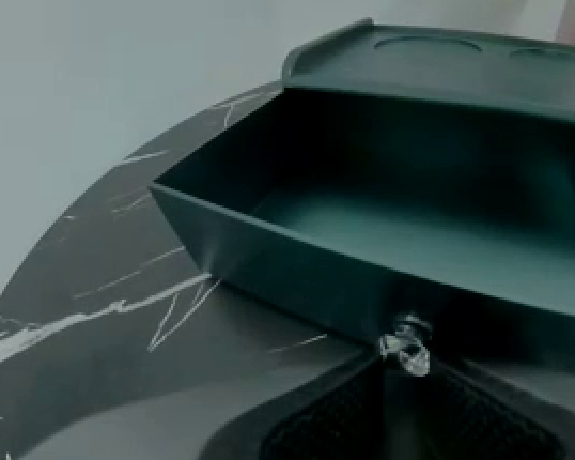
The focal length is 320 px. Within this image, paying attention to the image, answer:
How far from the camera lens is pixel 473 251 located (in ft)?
0.48

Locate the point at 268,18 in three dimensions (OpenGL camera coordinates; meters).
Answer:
(-0.052, 0.339, -0.481)

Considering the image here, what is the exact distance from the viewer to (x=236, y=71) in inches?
18.08

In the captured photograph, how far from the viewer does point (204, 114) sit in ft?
1.30

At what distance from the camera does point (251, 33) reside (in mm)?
461

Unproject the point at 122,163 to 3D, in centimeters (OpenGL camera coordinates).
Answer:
(-17.1, 6.3, -33.8)

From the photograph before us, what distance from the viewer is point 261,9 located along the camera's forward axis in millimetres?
462

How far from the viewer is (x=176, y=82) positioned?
0.37m

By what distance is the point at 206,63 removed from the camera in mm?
406

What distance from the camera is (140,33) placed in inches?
12.10

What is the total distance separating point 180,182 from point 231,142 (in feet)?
0.12
